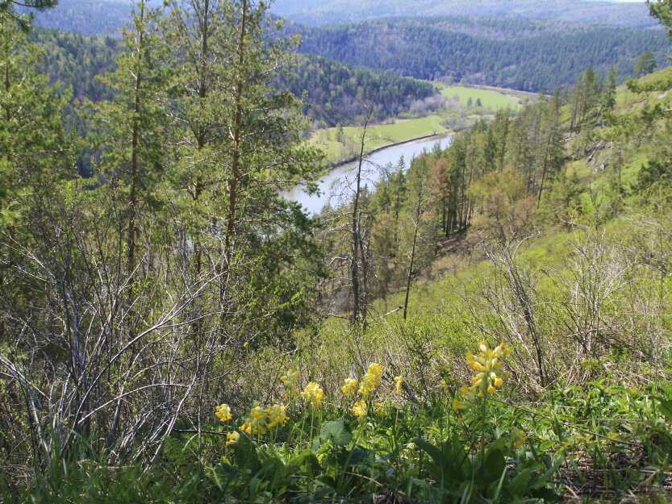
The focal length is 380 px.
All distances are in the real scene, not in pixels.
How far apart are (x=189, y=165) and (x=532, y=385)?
8.43 metres

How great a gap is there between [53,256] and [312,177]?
820 centimetres

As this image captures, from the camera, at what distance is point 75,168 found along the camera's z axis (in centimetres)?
332

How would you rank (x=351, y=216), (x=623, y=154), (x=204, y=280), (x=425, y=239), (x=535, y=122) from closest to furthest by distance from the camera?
(x=204, y=280), (x=351, y=216), (x=425, y=239), (x=623, y=154), (x=535, y=122)

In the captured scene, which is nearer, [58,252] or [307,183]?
[58,252]

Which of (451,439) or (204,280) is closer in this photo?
(451,439)

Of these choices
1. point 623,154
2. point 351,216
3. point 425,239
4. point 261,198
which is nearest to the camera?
point 261,198

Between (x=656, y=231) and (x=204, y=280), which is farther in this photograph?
(x=656, y=231)

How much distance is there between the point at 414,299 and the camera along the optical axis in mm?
24548

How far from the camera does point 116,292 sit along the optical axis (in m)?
2.60

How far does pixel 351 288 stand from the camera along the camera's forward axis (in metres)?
14.0

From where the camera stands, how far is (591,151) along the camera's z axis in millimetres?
56667

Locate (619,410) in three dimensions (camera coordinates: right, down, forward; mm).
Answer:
(1548, 870, 2154)

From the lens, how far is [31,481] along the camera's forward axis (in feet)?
5.71

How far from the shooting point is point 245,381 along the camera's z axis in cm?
453

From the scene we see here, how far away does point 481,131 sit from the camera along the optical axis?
190 ft

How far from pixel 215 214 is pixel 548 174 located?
45932 mm

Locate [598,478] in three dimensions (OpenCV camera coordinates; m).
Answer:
(1.13, 0.98, 1.69)

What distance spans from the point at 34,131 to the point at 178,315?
31.0ft

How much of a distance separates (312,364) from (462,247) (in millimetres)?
36431

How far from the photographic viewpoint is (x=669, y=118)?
11444 millimetres

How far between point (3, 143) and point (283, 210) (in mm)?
6222

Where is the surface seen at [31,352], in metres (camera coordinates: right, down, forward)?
(-2.24, 0.74, 2.76)
